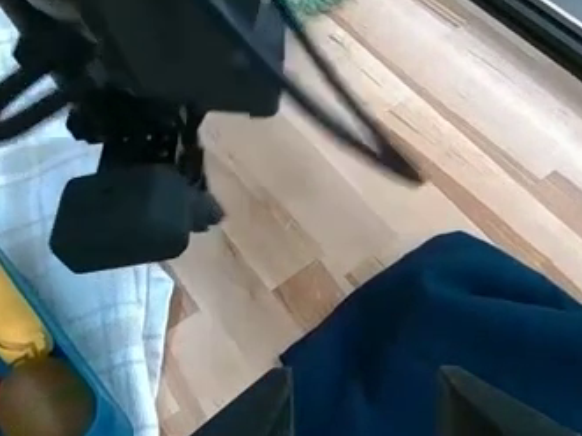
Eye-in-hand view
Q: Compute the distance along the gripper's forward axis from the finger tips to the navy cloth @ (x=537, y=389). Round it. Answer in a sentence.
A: Ignoring sideways offset, the navy cloth @ (x=537, y=389) is ahead of the fingertips along the approach axis by 18 cm.
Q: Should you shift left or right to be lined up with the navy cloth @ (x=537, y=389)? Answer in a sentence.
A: Relative to the gripper, the navy cloth @ (x=537, y=389) is on the right.
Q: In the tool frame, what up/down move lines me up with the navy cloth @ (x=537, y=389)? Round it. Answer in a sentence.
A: The gripper's vertical error to the navy cloth @ (x=537, y=389), expressed in its own frame, is 10 cm down.
